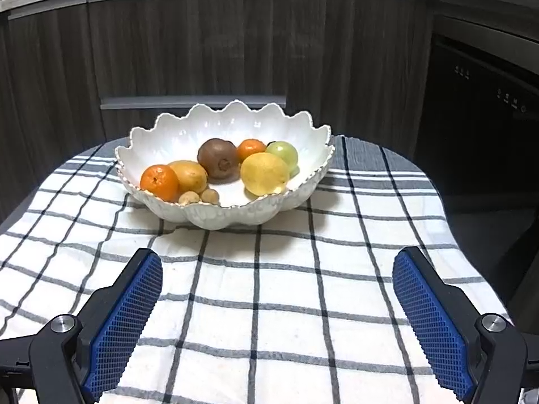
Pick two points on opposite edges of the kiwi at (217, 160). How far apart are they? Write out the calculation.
Real size ~ 5.7 cm
Edges: (217, 138), (217, 181)
Size in the image = 181 - 138 = 43 px
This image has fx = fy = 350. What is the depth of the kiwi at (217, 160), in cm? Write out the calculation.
Depth = focal length * real size / size in the image = 350 * 5.7 / 43 = 46.4 cm
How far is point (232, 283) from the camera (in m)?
0.320
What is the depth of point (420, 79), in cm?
93.1
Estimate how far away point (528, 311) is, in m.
0.420
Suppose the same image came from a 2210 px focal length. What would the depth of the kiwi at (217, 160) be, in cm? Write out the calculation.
Depth = focal length * real size / size in the image = 2210 * 5.7 / 43 = 293.0 cm
